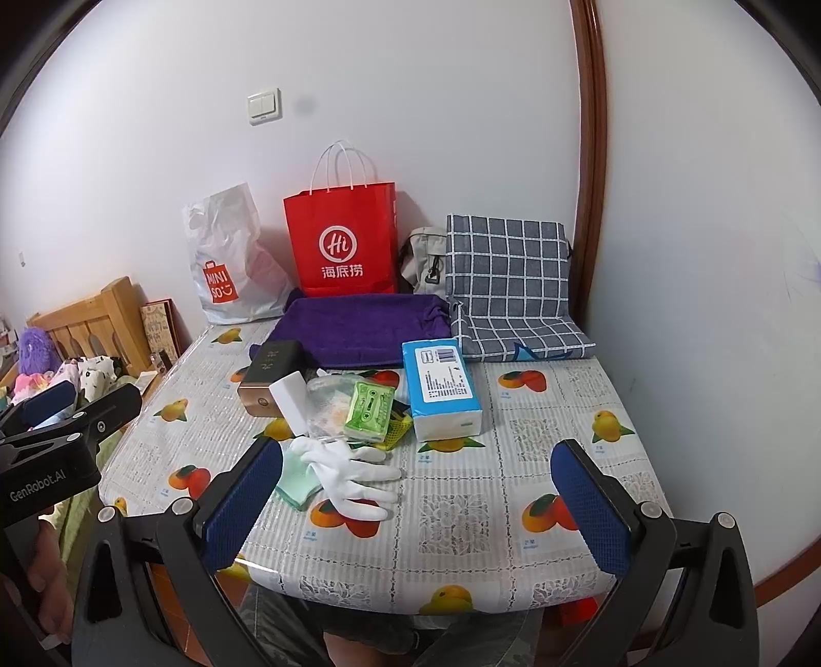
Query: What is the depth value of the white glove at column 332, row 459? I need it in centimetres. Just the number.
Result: 34.0
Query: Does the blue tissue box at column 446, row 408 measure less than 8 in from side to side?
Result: Yes
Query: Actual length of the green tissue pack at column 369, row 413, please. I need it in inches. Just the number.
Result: 3.0
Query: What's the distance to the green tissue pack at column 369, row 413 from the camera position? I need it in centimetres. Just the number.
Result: 38.4
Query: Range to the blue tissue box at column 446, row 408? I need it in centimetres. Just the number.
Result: 38.8
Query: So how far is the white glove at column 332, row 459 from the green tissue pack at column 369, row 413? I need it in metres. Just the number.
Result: 0.076
